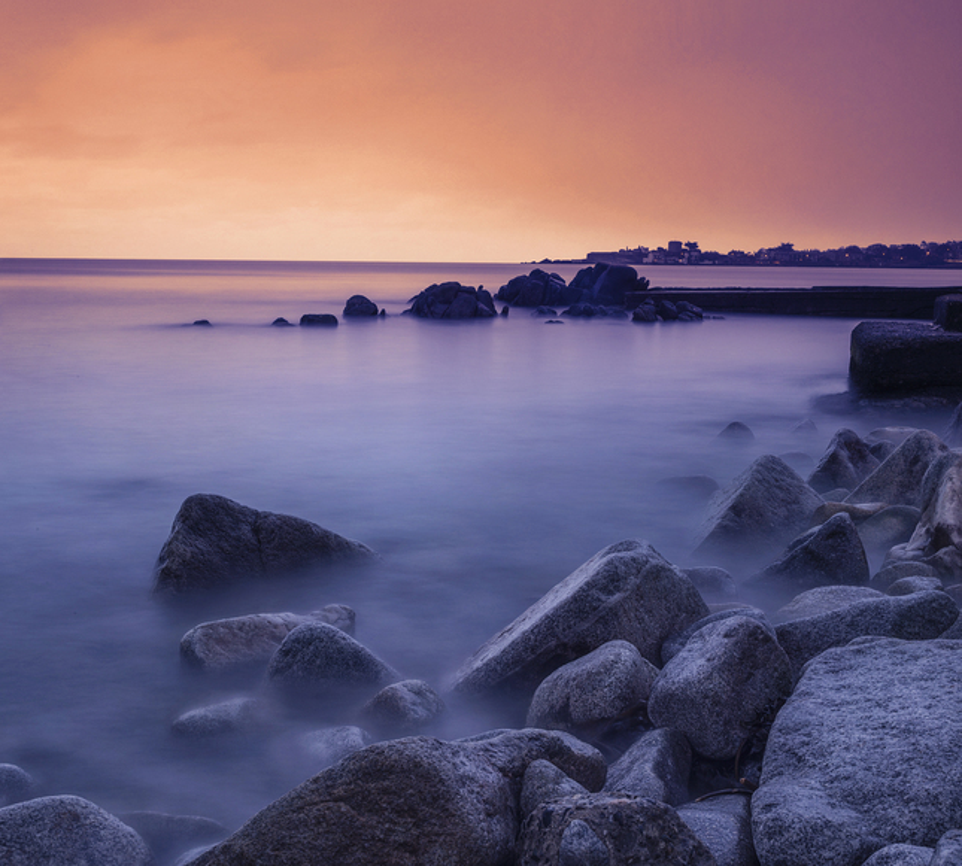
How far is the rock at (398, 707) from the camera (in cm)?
324.2
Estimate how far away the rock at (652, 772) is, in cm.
251.0
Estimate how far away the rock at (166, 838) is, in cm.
264.3
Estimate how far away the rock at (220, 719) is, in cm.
325.8
